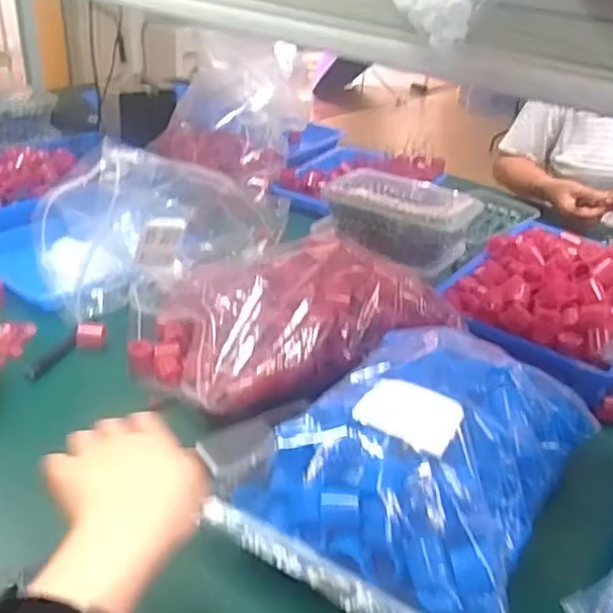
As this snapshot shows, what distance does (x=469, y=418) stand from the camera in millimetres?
532

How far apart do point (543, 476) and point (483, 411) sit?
94 millimetres

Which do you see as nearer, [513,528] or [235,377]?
[513,528]

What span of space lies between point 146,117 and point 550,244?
85.0cm

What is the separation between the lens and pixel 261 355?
0.69 m

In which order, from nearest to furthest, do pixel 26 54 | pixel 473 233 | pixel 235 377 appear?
1. pixel 235 377
2. pixel 473 233
3. pixel 26 54

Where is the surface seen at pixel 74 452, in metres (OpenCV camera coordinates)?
(-0.149, 0.094, 0.413)

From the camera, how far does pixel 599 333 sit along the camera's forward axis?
0.73 meters

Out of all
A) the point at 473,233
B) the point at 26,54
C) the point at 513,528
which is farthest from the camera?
the point at 26,54

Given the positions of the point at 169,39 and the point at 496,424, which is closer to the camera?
the point at 496,424

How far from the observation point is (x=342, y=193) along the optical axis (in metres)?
0.95

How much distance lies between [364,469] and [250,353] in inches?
8.88

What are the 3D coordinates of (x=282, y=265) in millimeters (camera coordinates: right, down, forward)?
(-30, -51, 807)

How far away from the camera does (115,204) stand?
72.9 cm

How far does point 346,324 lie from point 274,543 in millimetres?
283

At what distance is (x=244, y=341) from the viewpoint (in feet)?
2.27

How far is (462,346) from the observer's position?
622 millimetres

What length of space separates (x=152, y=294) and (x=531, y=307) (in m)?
0.48

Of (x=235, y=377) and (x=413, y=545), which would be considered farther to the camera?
(x=235, y=377)

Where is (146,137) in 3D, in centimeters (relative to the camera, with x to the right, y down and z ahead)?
(-32.7, -34.6, 131.8)

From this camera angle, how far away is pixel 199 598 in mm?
501

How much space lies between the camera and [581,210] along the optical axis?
115.9cm

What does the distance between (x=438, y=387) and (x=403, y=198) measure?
1.422 feet
